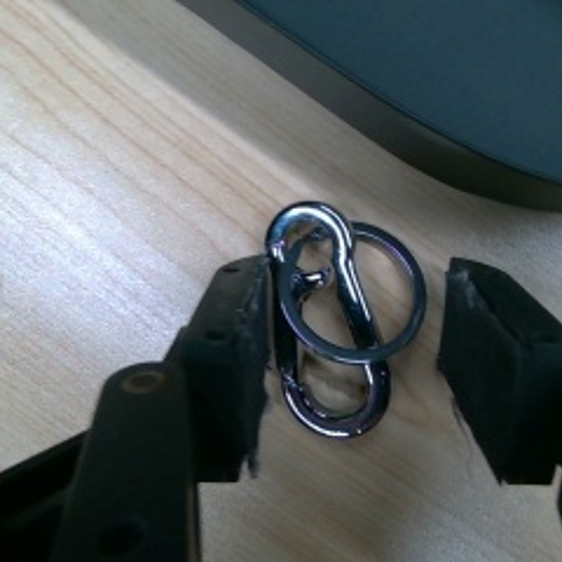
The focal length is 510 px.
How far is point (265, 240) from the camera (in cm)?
10.3
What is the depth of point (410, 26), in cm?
10.4
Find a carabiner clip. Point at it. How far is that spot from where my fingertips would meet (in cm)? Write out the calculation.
Where the fingertips would meet: pixel (355, 310), depth ≈ 11.2 cm
Carabiner clip: pixel (310, 223), depth ≈ 10.2 cm
Ahead = object depth − fingertip depth = 10.2 − 11.2 = -1.0 cm
Right of the fingertips ≈ -1.0 cm
Down from the fingertips ≈ -1.8 cm
Total distance = √(ahead² + right² + down²) = √((-1.0)² + (-1.0)² + (-1.8)²) = 2.3 cm
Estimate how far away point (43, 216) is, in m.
0.11
